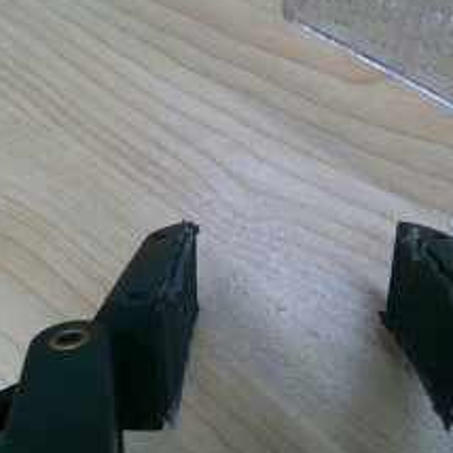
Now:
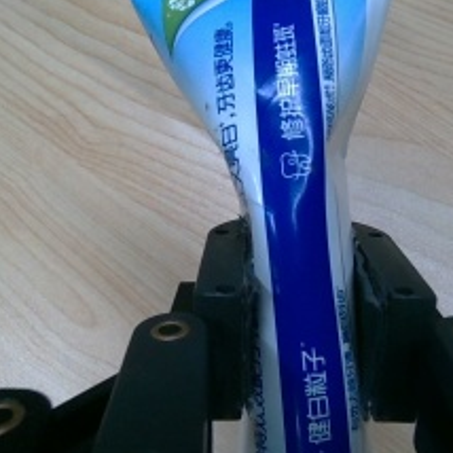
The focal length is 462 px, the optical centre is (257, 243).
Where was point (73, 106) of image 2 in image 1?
[207, 157]
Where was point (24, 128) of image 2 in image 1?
[128, 184]
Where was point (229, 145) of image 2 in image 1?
moved
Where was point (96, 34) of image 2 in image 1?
[234, 60]
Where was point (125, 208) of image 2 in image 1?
[317, 333]
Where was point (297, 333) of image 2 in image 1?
moved
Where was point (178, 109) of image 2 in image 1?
[379, 171]
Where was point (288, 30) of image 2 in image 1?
moved
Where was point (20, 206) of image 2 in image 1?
hidden
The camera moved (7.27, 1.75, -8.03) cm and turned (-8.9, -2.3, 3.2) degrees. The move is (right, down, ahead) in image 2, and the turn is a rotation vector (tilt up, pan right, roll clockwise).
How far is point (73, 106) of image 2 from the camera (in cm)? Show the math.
Same point in image 1: (207, 157)
Lens distortion: small
Corrected for the turn = (207, 157) rotated by (8.9, 2.3, -3.2) degrees = (217, 83)
Shift in x = 217 - 73 = 144 px
Pixels from centre = 217 - 257 = -40 px
Depth = (focal length * move right - pixels from centre * move ahead) / shift = (462 * 7.27 - (-40) * (-8.03)) / 144 = (3358.74 - 321.2) / 144 = 3037.54 / 144 = 21.1 cm
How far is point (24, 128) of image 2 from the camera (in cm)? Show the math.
Same point in image 1: (128, 184)
Lens distortion: small
Corrected for the turn = (128, 184) rotated by (8.9, 2.3, -3.2) degrees = (139, 117)
Shift in x = 139 - 24 = 115 px
Pixels from centre = 139 - 257 = -118 px
Depth = (focal length * move right - pixels from centre * move ahead) / shift = (462 * 7.27 - (-118) * (-8.03)) / 115 = (3358.74 - 947.54) / 115 = 2411.2 / 115 = 21.0 cm
